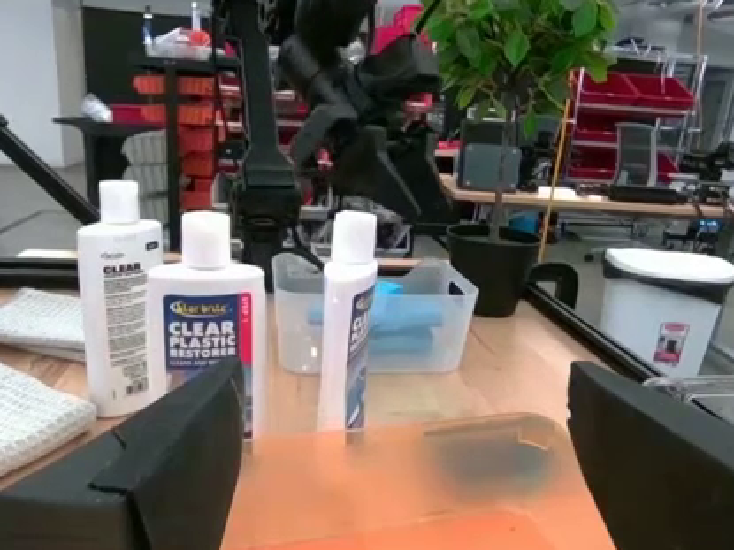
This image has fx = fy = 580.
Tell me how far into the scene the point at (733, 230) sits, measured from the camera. About 277.6 centimeters
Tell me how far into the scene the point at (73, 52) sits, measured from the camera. About 480.5 centimeters
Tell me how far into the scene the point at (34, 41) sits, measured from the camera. About 472.4 centimeters
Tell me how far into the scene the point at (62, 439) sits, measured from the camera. About 38.5 centimeters
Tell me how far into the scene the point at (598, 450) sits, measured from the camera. About 9.5 centimeters
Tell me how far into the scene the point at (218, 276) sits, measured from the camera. About 31.8 centimeters
